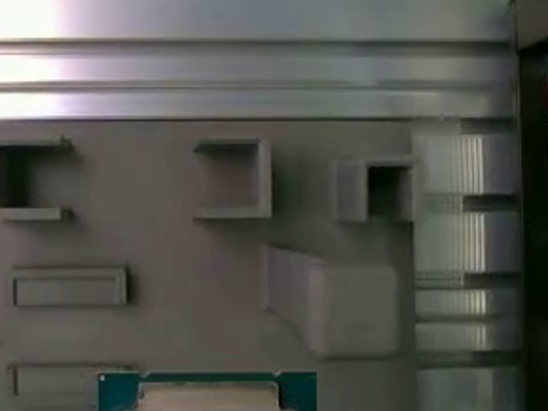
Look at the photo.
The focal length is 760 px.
Pixel <272, 408> sits 15.5 centimeters from the camera.
Pixel <298, 262> appears at a camera distance of 27.6 centimeters.
Along the camera's viewing axis, pixel <40, 120> is 36.6 centimeters out.
The actual distance between pixel <76, 59> and pixel <173, 139> is close to 6.4 centimeters.
Relative to the camera, pixel <76, 59> sits at a depth of 36.9 centimeters.
The camera sees pixel <173, 139> at a depth of 37.2 centimeters.
The distance between the lens and pixel <160, 222> is 36.9 centimeters.
